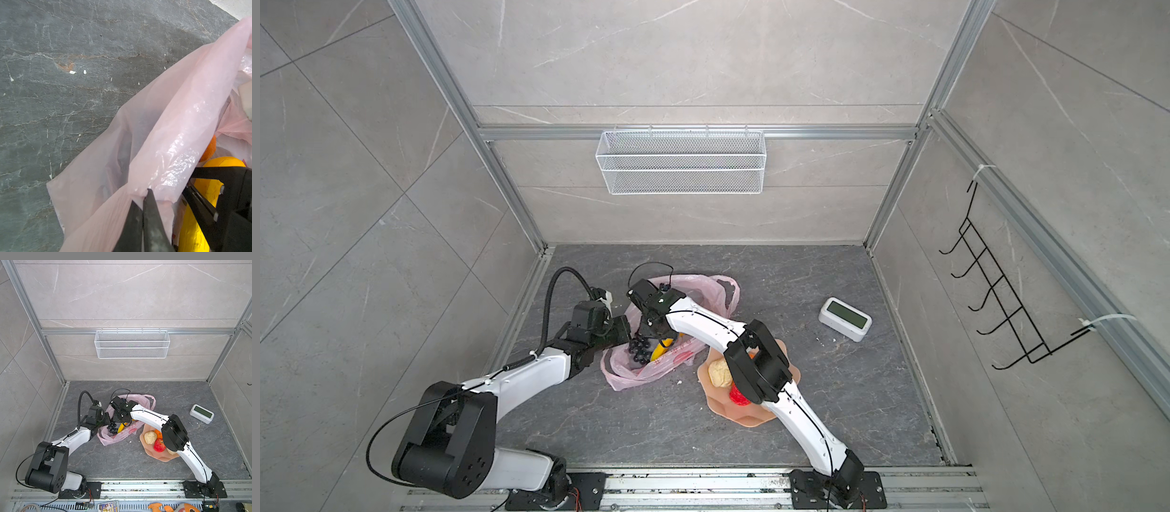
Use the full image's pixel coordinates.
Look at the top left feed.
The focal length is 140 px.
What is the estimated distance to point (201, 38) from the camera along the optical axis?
264mm

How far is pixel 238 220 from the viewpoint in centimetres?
7.5

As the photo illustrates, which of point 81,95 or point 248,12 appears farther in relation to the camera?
point 248,12

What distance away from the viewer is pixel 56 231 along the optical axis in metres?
0.146

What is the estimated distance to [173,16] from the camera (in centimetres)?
25.3

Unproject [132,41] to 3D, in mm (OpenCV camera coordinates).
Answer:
(11, -123, 214)

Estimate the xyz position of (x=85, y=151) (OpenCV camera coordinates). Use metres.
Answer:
(-0.044, 0.026, 0.165)

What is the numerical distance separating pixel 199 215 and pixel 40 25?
257mm

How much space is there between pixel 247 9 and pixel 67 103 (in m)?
0.494

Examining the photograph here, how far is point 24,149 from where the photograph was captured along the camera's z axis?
0.500 feet

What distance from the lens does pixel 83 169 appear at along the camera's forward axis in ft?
0.527

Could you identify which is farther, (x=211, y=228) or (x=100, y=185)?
(x=100, y=185)

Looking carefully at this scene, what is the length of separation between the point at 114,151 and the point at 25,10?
19.0cm

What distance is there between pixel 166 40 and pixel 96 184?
9.27 inches

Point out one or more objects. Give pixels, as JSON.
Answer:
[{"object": "bag", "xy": [171, 130]}]

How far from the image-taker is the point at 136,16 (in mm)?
226

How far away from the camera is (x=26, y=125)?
0.157 metres

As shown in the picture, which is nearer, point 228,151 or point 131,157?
point 131,157
